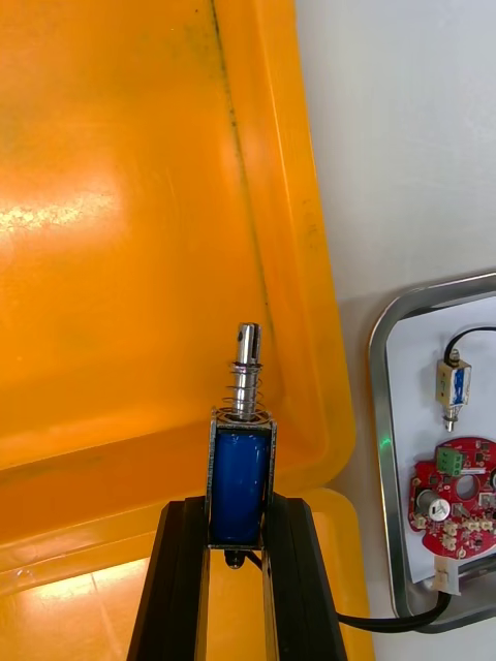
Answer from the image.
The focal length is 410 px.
### How far is it from the spot at pixel (289, 350) over to the spot at pixel (360, 436)? Answer in millimeters.
99 millimeters

### From this vantage point, how far off is the spot at pixel (319, 179)? Answer in millimeters.
245 millimeters

### Give me the range from the camera to the spot at pixel (438, 277). Answer in millimeters.
269 millimeters

### distance from camera to the spot at pixel (22, 534)? Answer in millimeters.
196 millimeters

### farther from camera: the spot at pixel (341, 41) or the spot at pixel (49, 621)?
the spot at pixel (49, 621)

### Length of the straight line joining the spot at pixel (438, 277) and the spot at pixel (22, 534)? Answer in millimeters.
283 millimeters

### What's the range from the camera to the spot at pixel (289, 350)? Answer in millimeters.
234 millimeters

### What's the spatial distance between the spot at pixel (341, 41) and the spot at pixel (49, 621)? Answer in millimeters.
416 millimeters

